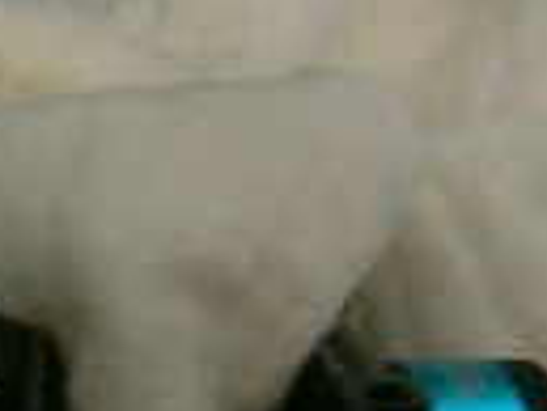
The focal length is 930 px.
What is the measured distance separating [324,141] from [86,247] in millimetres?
25

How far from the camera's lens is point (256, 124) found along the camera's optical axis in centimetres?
9.1

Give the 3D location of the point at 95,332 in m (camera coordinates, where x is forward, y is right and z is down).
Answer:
(0.085, -0.017, 0.012)

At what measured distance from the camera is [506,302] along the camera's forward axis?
115 mm

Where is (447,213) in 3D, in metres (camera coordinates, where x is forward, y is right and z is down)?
(0.125, 0.021, 0.001)

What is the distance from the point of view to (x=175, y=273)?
86mm

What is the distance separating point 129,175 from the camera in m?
0.087

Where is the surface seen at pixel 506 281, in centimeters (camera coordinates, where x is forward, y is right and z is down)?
(11.6, 2.6, 0.9)

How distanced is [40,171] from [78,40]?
0.035 metres

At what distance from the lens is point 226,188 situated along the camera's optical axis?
0.290ft

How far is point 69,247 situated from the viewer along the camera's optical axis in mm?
86

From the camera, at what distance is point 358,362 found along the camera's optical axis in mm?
87

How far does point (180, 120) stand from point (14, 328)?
2.6 centimetres

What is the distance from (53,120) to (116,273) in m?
0.017

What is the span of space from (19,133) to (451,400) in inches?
1.85

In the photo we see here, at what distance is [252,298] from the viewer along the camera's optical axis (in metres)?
0.089

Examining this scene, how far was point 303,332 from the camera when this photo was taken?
9.1cm
